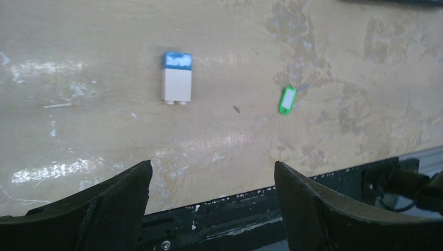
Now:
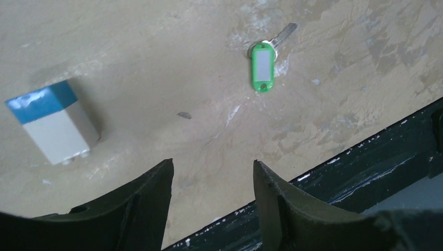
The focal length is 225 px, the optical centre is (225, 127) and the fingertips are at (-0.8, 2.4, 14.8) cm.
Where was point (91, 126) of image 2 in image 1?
[191, 89]
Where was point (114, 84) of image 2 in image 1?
[209, 72]
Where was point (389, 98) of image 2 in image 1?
[342, 150]
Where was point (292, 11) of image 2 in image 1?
[309, 77]
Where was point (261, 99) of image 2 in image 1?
[280, 118]
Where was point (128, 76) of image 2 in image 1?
[218, 71]
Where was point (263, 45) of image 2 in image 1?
[291, 87]
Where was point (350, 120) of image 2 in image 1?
[320, 155]
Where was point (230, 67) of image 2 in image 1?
[271, 92]
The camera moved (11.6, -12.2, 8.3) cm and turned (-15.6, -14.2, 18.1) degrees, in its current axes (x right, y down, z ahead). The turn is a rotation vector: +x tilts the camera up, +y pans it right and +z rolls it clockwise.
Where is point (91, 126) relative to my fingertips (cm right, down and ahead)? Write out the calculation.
Same point in image 1: (191, 89)
Lens distortion: small
Corrected for the turn = (191, 89) rotated by (15.6, 14.2, -18.1) degrees = (225, 28)
Parallax in x = 225 - 91 = 134 px
Pixels from centre = 225 - 225 = 0 px
Depth = (focal length × move right - pixels from centre × move ahead) / parallax = (225 × 11.6 - 0 × 8.3) / 134 = (2610 - 0) / 134 = 2610 / 134 = 19.5 cm
Right of the camera = (x - centre x) × depth / focal length = (91 - 225) × 19.5 / 225 = -11.6 cm
Down from the camera = (y - centre y) × depth / focal length = (126 - 127) × 19.5 / 225 = -0.1 cm
From the fingertips = (right, down, depth) - fingertips = (-11.6, -0.1, 19.5) - (-0.8, 2.4, 14.8) = (-10.8, -2.5, 4.7) cm
Would closing now pinch that exact spot? no
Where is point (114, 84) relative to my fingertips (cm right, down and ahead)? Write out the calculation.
Same point in image 1: (209, 72)
Lens distortion: small
Corrected for the turn = (209, 72) rotated by (15.6, 14.2, -18.1) degrees = (237, 1)
Parallax in x = 237 - 114 = 123 px
Pixels from centre = 237 - 225 = 12 px
Depth = (focal length × move right - pixels from centre × move ahead) / parallax = (225 × 11.6 - 12 × 8.3) / 123 = (2610 - 99.6) / 123 = 2510.4 / 123 = 20.4 cm
Right of the camera = (x - centre x) × depth / focal length = (114 - 225) × 20.4 / 225 = -10.1 cm
Down from the camera = (y - centre y) × depth / focal length = (84 - 127) × 20.4 / 225 = -3.9 cm
From the fingertips = (right, down, depth) - fingertips = (-10.1, -3.9, 20.4) - (-0.8, 2.4, 14.8) = (-9.3, -6.3, 5.6) cm
Would closing now pinch that exact spot? no
